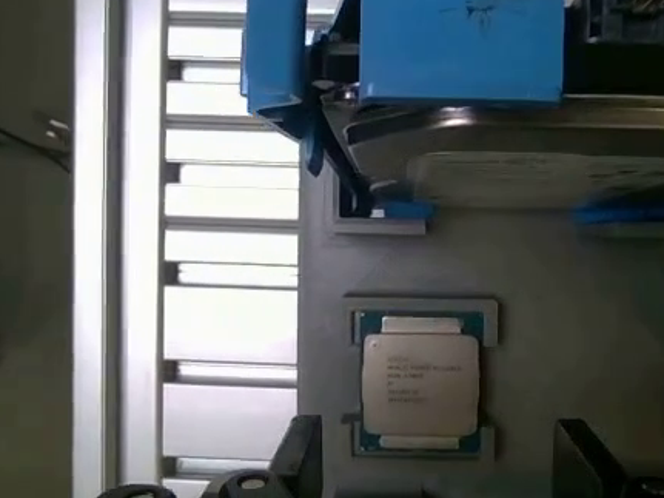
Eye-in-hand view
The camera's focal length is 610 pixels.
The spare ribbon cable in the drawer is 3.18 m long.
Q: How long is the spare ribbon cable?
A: The spare ribbon cable is 3.18 m long.
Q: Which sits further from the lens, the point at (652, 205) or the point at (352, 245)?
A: The point at (352, 245).
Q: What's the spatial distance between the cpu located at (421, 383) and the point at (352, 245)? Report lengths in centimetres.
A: About 5.8 cm.
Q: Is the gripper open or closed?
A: The gripper is open, with its black fingers apart.
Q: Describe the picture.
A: A processor chip sits in a grey holder between bright metal slats and a metal-cased part with blue brackets, with black gripper fingers at the bottom edge.
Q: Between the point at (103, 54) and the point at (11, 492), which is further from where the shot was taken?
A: The point at (11, 492).
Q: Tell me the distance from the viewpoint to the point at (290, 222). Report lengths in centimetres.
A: About 24.3 cm.
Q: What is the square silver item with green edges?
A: A computer processor chip
